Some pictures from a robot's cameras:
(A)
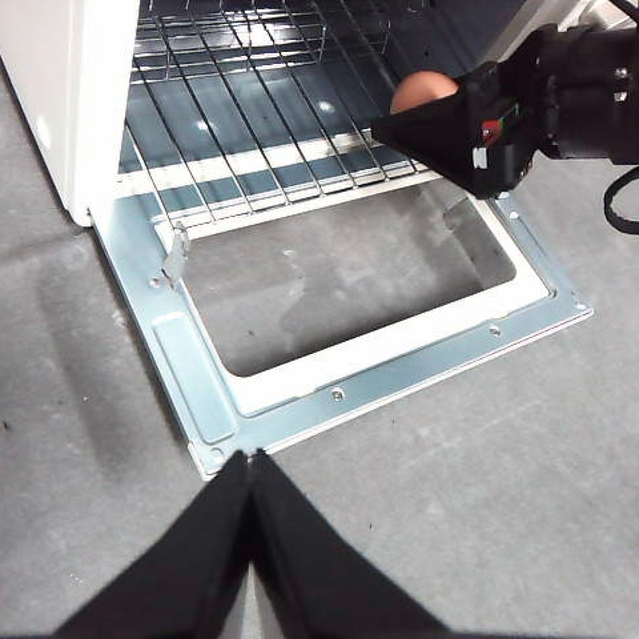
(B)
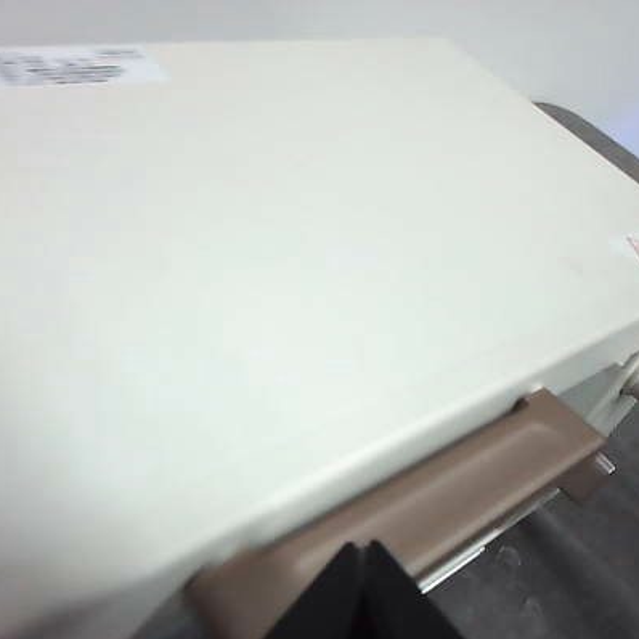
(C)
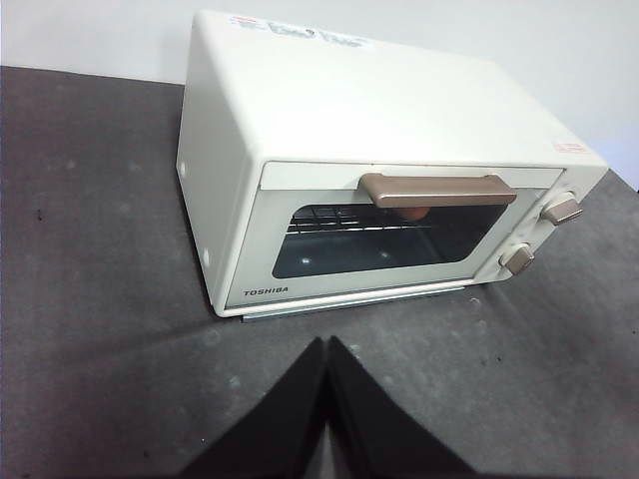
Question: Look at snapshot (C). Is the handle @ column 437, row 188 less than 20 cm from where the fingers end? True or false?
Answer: False

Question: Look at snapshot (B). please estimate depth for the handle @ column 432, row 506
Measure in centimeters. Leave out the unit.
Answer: 19

